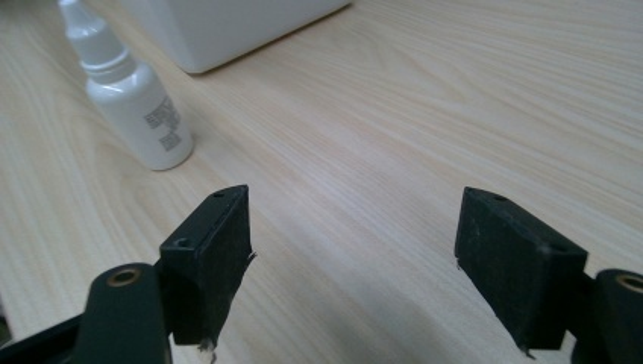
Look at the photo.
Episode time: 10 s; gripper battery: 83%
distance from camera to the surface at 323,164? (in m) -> 0.175 meters.
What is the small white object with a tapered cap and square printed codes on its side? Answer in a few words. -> A small plastic bottle
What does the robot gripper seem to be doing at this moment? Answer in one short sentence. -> It is held open and empty over the table, perhaps about to pick something up.
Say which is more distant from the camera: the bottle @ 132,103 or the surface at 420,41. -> The surface at 420,41.
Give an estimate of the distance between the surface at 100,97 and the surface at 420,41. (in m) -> 0.203 meters.
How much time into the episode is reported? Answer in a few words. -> 10 s
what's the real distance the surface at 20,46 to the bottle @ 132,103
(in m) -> 0.238 meters.
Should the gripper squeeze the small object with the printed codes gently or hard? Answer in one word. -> Gently
